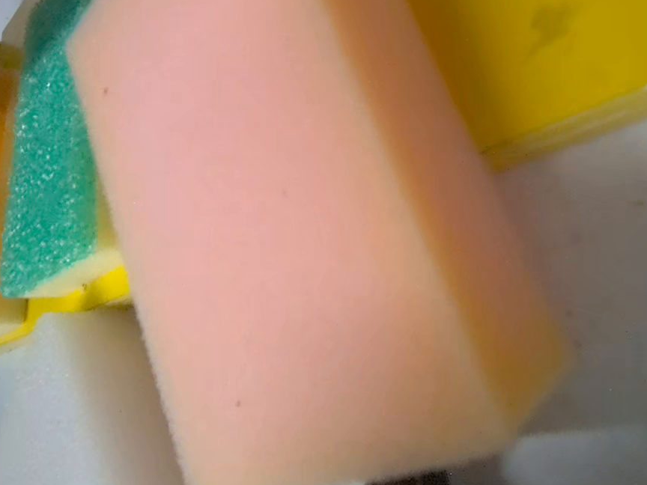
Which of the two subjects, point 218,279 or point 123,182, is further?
point 123,182

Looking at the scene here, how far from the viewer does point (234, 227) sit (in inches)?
3.47

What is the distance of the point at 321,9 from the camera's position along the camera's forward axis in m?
0.07

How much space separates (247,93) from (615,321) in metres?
0.07

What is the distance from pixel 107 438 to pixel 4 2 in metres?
0.41

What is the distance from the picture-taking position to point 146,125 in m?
0.11

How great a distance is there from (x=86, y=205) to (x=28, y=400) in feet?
0.23

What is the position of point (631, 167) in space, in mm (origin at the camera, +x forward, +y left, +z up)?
(77, -52, 12)

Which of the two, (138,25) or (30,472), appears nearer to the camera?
(138,25)

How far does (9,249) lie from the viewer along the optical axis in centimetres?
21.1

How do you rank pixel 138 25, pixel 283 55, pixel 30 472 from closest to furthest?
pixel 283 55
pixel 138 25
pixel 30 472

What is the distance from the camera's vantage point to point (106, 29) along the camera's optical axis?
0.11m

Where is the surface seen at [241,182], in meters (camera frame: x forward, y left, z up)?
(0.086, 0.013, 0.010)

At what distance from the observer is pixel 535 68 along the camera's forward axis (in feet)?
0.26

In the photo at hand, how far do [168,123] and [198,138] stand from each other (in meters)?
0.01

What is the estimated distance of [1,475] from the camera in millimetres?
210

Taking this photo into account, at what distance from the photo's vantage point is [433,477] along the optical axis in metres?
0.08

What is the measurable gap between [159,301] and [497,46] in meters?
0.08

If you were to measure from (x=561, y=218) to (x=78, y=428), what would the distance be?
5.93 inches

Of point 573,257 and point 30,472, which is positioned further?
point 30,472

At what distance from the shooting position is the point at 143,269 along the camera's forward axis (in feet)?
0.37

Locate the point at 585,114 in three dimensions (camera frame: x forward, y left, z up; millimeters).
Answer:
(74, -42, 19)

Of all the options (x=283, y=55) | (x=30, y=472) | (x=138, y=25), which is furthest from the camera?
(x=30, y=472)
